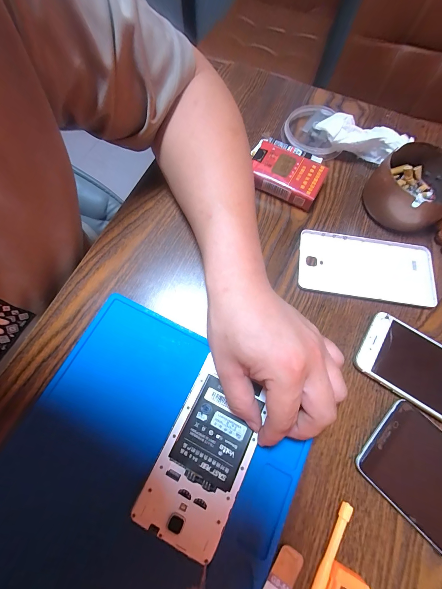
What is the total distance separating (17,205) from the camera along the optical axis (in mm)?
210

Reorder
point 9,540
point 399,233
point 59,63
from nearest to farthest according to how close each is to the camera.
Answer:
point 59,63 → point 9,540 → point 399,233

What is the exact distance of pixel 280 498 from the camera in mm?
207

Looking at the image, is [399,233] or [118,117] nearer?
[118,117]

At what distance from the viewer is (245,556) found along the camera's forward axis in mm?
192

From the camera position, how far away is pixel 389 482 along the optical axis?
8.13 inches

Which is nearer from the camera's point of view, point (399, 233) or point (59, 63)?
point (59, 63)

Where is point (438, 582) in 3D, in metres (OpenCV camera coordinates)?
(0.166, 0.220, 0.194)

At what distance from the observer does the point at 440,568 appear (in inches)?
7.74

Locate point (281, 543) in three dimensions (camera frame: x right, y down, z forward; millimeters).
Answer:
(47, 193, 198)

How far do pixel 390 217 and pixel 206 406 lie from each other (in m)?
0.282

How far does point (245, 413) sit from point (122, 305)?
6.13 inches

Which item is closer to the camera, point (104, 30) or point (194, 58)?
point (104, 30)

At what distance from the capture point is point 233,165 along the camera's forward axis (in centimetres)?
23.9

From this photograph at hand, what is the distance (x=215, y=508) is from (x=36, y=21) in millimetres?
351

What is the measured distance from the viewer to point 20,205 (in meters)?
0.212

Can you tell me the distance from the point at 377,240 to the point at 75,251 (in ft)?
1.108

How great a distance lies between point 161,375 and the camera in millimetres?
240

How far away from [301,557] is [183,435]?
0.127m

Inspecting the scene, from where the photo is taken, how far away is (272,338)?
181 mm

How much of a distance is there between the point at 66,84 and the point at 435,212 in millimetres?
353

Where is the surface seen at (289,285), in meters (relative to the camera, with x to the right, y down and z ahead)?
(0.073, -0.009, 0.271)

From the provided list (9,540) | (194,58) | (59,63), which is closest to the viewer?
(59,63)
